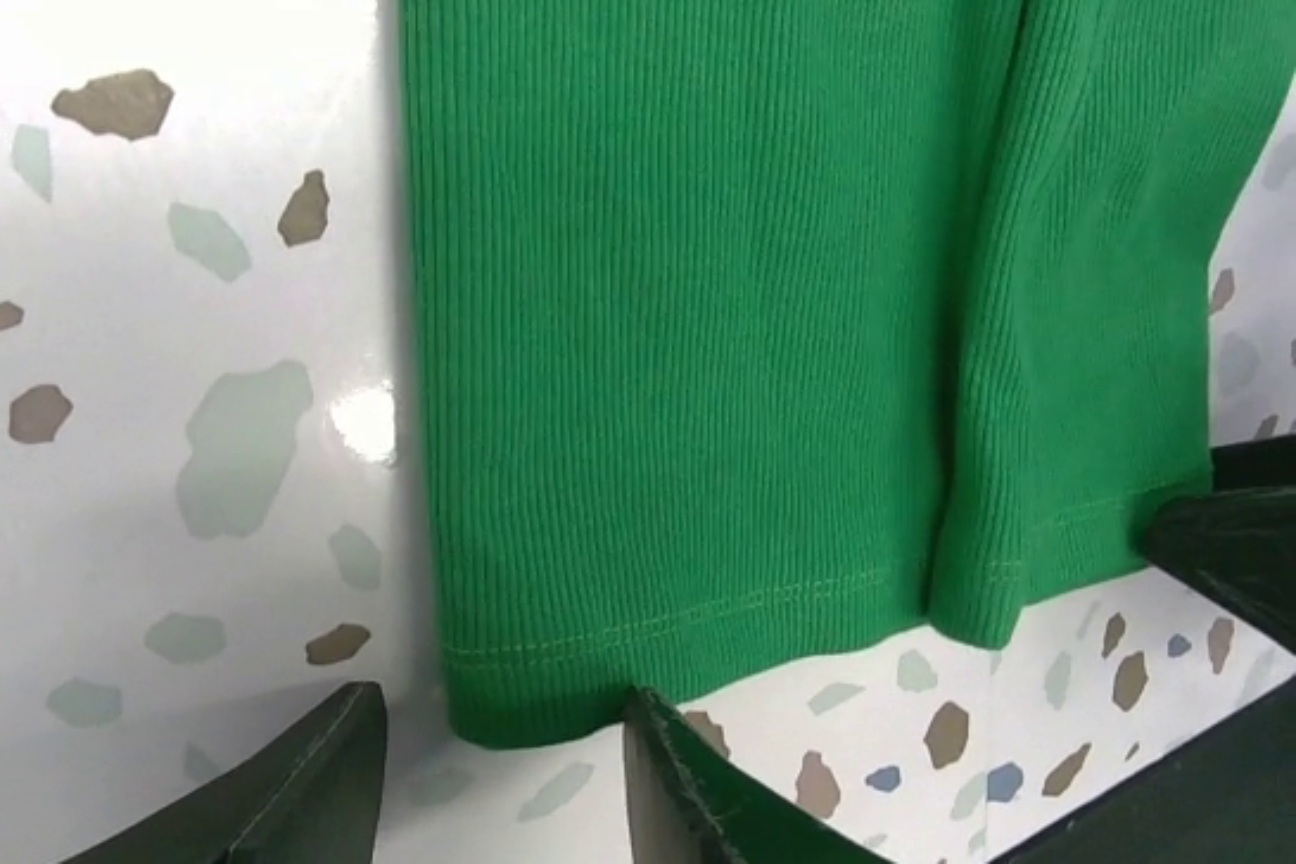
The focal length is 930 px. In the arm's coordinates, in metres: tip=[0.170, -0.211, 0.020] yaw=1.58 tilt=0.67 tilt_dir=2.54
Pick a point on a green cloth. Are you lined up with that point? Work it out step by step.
Green cloth: pixel (812, 267)
Where the gripper would land, going straight down: (497, 698)
Gap right in the picture ≈ 0.059 m
Gap up in the picture ≈ 0.067 m
Picture right, in the arm's axes = (cos(yaw), sin(yaw)) = (cos(1.58), sin(1.58)) = (-0.009, 1.000)
Picture up, in the arm's axes = (-sin(yaw), cos(yaw)) = (-1.000, -0.009)
Move = gap right × picture right + gap up × picture up = 0.059 × (-0.009, 1.000) + 0.067 × (-1.000, -0.009) = (-0.068, 0.058) m
New position = tip + move = (0.170, -0.211) + (-0.068, 0.058) = (0.102, -0.153) m
Length of the move = √((-0.068)² + 0.058²) = 0.089 m
Lined up (within 0.02 m)? 0.089 ≥ 0.02, so no
